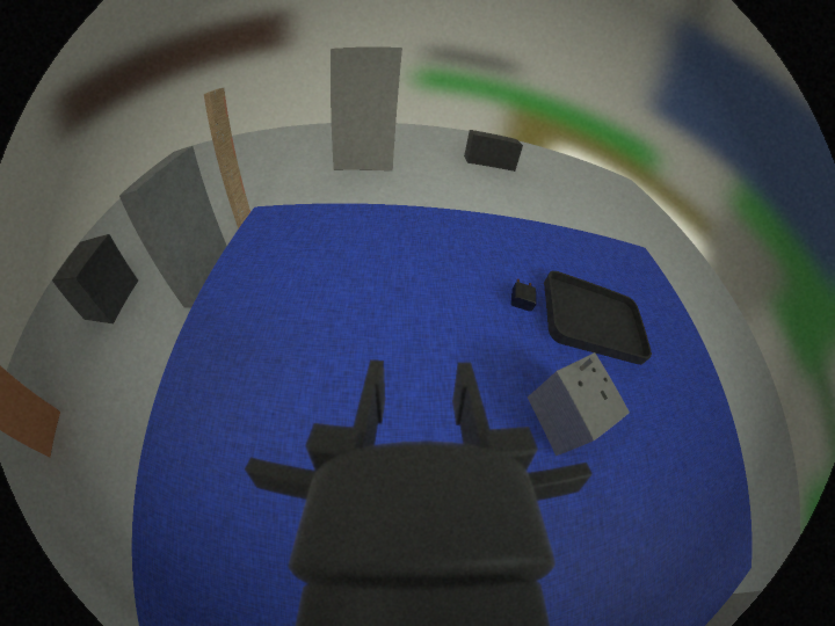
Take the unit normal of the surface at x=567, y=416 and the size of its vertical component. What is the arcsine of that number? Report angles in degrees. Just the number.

0

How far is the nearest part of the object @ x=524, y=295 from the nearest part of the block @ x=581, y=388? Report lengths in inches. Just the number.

4.1

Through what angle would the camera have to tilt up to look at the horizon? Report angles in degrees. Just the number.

52

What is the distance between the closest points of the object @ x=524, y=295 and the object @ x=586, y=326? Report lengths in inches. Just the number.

0.9

